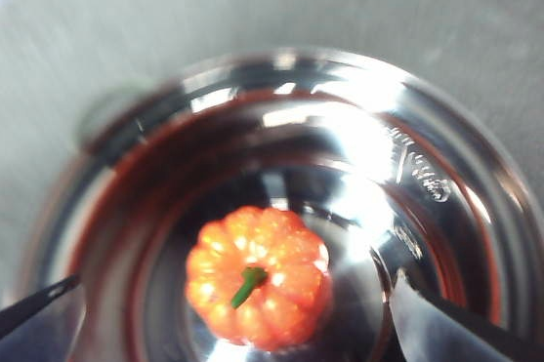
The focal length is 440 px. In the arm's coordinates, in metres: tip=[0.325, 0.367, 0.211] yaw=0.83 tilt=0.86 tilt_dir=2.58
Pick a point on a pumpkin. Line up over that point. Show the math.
Pumpkin: pixel (258, 276)
Going straight down, the gripper lands at: (273, 340)
Error right in the picture ≈ -0.005 m
Error up in the picture ≈ 0.028 m
Picture right, in the arm's axes = (cos(yaw), sin(yaw)) = (cos(0.83), sin(0.83)) = (0.675, 0.738)
Picture up, in the arm's axes = (-sin(yaw), cos(yaw)) = (-0.738, 0.675)
Move = error right × picture right + error up × picture up = -0.005 × (0.675, 0.738) + 0.028 × (-0.738, 0.675) = (-0.024, 0.015) m
Goal = tip + move = (0.325, 0.367) + (-0.024, 0.015) = (0.301, 0.382) m
Length of the move = √((-0.024)² + 0.015²) = 0.028 m
Lined up already (within 0.02 m)? 0.028 ≥ 0.02, so no
